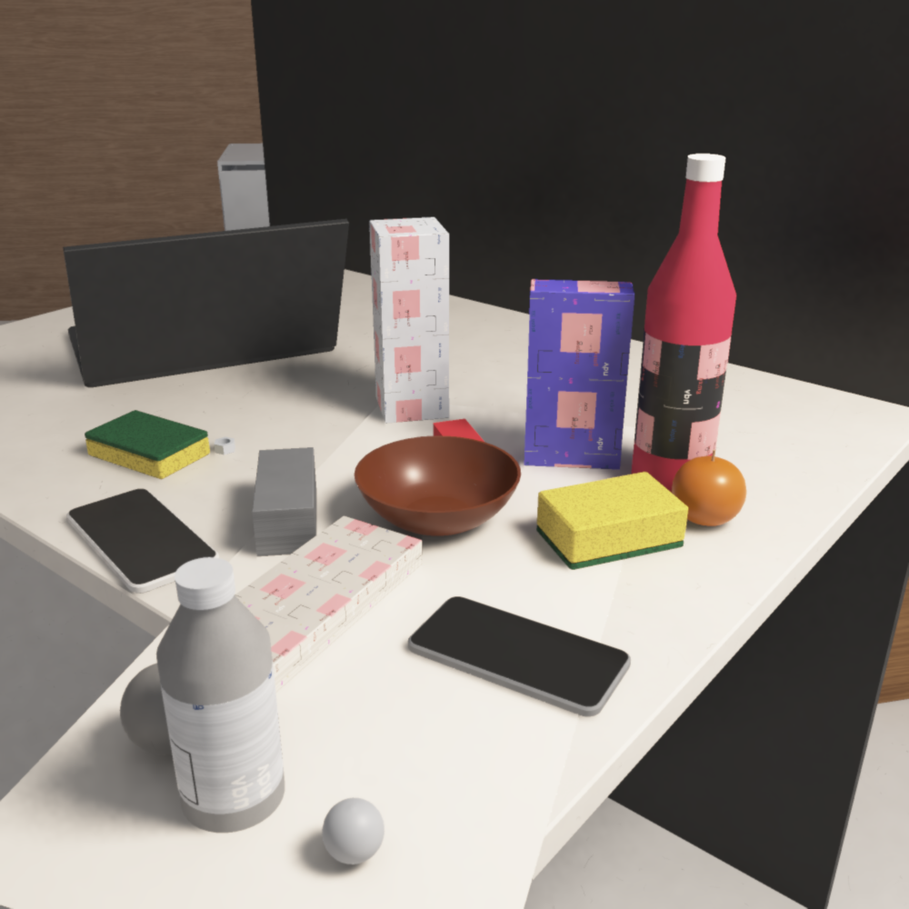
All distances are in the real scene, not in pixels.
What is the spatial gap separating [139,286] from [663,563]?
64.1cm

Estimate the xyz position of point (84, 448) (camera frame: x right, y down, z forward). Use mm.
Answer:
(-379, -6, 1003)

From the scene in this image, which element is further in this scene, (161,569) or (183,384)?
(183,384)

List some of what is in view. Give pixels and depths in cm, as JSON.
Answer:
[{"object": "nut", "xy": [224, 445], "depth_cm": 98.7}, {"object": "box", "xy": [411, 317], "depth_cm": 101.1}]

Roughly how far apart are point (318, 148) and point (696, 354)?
910 millimetres

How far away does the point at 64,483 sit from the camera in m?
0.936

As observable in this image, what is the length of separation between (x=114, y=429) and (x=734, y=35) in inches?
31.09

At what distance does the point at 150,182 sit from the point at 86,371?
9.242ft

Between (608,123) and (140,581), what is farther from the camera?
(608,123)

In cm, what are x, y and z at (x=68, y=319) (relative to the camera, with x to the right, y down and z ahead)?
(-54.2, -18.9, 137.3)

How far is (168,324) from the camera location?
1125 mm

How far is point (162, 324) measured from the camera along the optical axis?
3.680ft

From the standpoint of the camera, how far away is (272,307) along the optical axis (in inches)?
45.93

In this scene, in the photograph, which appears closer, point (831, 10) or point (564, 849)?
point (831, 10)

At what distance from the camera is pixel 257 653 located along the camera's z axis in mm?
524

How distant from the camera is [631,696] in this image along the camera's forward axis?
66.1 cm

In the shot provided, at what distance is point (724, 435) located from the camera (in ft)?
3.383

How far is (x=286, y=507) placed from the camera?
0.803m
